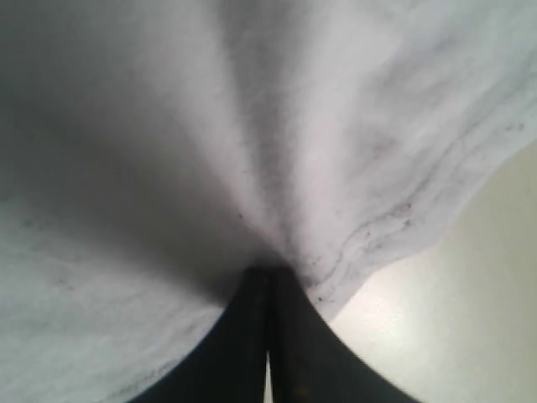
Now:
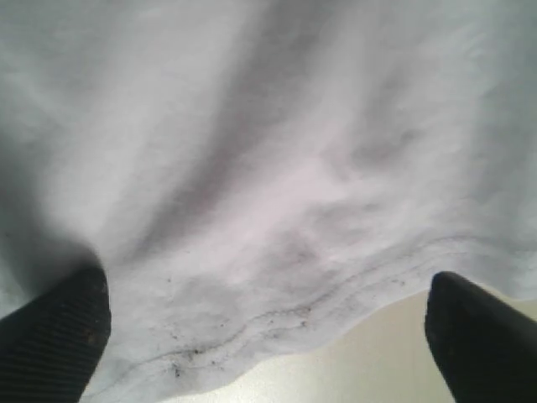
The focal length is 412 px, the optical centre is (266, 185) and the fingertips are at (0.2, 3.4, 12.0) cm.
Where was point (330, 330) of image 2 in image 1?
[443, 216]
